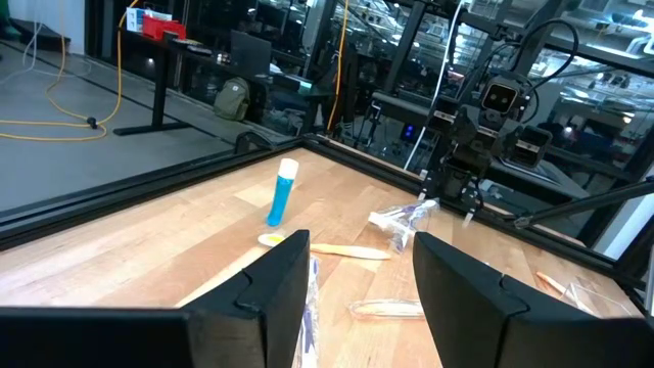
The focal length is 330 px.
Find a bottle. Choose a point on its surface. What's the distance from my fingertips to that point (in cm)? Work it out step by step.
Where the fingertips would meet: at (360, 245), depth ≈ 11.0 cm
Bottle: at (289, 165), depth ≈ 42.9 cm
Forward = object depth - fingertip depth = 42.9 - 11.0 = 31.9 cm
Right of the fingertips ≈ -6.2 cm
Down from the fingertips ≈ -4.8 cm
Distance = sqrt(forward^2 + right^2 + down^2) = sqrt(31.9^2 + (-6.2)^2 + (-4.8)^2) = 32.8 cm
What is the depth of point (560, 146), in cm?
331.3
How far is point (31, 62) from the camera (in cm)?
350.5
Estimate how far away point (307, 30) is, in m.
3.603
